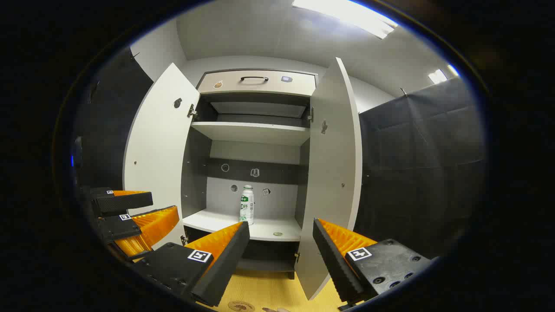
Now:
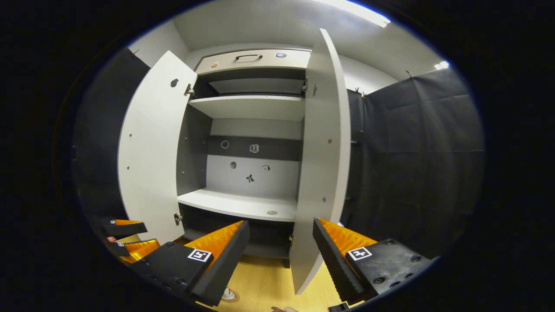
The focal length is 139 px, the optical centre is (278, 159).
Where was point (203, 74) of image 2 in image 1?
[206, 93]
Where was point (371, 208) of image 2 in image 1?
[365, 222]
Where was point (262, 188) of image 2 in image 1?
[263, 210]
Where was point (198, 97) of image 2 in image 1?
[200, 119]
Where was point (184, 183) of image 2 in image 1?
[186, 204]
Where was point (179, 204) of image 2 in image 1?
[184, 227]
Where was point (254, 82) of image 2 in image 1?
[257, 105]
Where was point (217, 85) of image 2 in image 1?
[219, 105]
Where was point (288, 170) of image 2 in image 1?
[288, 193]
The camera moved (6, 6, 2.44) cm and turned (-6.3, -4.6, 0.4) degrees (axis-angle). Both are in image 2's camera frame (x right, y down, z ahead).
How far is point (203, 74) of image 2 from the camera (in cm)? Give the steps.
Same point in image 1: (206, 93)
Lens distortion: too large to triangulate
Estimated depth ~ 44.4 cm
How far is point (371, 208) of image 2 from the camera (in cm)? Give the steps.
Same point in image 1: (365, 222)
Lens distortion: too large to triangulate
Estimated depth ~ 86.4 cm
